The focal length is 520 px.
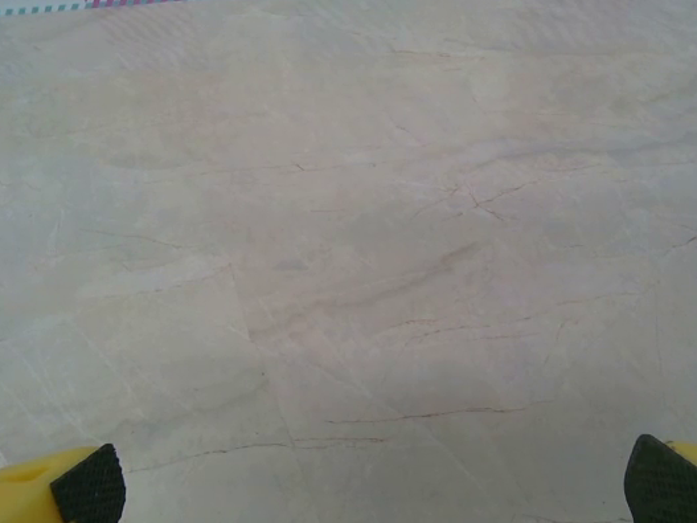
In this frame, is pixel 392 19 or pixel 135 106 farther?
pixel 392 19

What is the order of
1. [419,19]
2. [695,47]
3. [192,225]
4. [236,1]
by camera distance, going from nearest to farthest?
[192,225], [695,47], [419,19], [236,1]

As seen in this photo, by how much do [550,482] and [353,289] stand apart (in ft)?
0.315

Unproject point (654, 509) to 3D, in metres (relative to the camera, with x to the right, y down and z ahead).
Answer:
(0.051, 0.041, 0.083)

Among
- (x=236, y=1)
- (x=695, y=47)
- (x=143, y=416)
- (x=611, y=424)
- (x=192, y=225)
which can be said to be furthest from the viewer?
(x=236, y=1)

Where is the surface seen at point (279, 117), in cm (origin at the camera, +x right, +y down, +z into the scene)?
(-3.7, -7.8, 28.4)

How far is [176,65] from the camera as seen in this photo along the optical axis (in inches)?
13.19

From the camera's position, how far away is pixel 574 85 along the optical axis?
26.6 cm

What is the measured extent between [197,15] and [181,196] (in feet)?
0.630

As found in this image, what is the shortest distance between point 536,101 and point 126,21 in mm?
300

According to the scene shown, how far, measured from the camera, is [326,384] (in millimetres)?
179

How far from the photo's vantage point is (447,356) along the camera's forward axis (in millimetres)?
178

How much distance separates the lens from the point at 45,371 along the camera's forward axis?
0.653 feet

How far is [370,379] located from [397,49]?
215mm

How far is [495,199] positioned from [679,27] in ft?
0.572

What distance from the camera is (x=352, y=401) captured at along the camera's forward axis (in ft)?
0.568

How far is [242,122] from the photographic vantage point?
286 mm

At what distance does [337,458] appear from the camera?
16.1 cm

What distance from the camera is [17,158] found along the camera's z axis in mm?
294

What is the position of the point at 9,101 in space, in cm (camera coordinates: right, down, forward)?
(-21.3, -10.1, 33.5)

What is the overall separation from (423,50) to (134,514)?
0.894 ft

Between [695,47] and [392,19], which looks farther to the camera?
[392,19]

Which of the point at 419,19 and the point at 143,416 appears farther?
the point at 419,19
